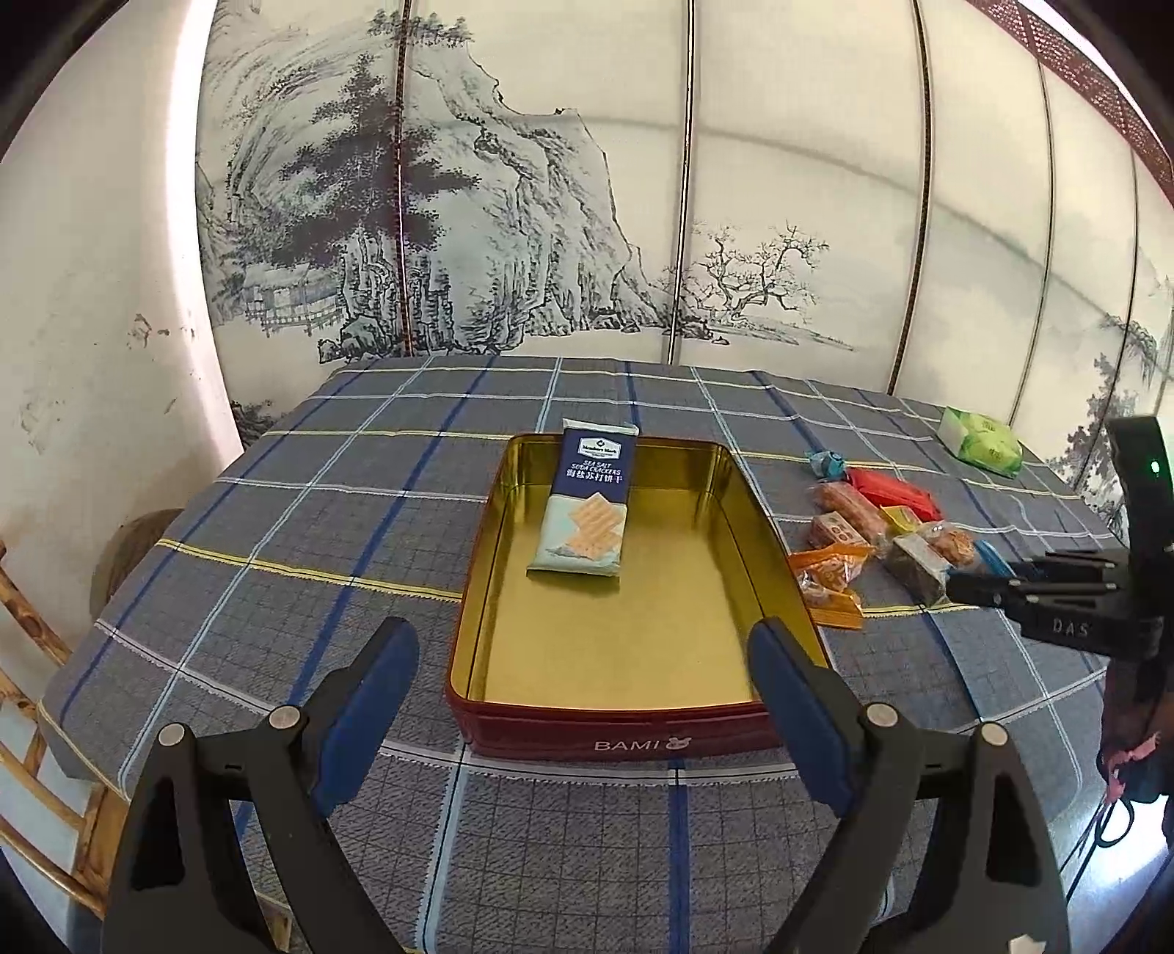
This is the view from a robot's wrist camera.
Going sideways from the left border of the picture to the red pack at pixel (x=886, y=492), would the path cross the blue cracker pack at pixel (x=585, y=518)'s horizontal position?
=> Yes.
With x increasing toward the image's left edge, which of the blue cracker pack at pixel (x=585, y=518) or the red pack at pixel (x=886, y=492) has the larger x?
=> The blue cracker pack.
